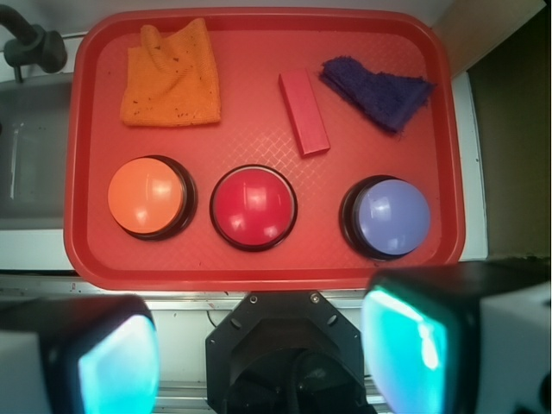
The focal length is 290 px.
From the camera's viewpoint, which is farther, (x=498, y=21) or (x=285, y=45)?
(x=285, y=45)

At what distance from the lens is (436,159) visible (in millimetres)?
305

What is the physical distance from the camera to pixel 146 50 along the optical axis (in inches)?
11.74

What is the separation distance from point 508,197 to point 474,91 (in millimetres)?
130

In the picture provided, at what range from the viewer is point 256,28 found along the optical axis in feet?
1.012

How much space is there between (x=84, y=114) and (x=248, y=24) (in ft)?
0.669

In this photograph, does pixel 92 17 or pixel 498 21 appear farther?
pixel 92 17

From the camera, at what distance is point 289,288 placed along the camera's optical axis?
282mm

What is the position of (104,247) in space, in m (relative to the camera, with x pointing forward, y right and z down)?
(0.290, -0.164, 0.037)

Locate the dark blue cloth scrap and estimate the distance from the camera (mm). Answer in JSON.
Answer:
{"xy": [379, 92], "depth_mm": 291}

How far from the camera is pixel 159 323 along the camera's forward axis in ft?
0.947

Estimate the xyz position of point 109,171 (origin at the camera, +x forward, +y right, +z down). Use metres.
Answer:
(0.296, -0.162, -0.042)

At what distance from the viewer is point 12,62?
291mm

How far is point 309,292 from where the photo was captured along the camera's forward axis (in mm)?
281

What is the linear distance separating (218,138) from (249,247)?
119 mm

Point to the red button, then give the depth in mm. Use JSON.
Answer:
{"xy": [255, 208], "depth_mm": 263}

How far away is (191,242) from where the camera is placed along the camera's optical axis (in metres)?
0.291

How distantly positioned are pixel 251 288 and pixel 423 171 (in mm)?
223
